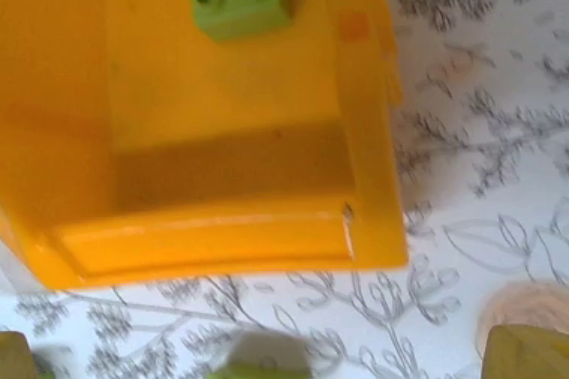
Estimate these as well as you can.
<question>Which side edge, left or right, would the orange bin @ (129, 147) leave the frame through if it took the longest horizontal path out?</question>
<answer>Right</answer>
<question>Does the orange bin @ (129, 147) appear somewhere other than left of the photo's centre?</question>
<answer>No</answer>
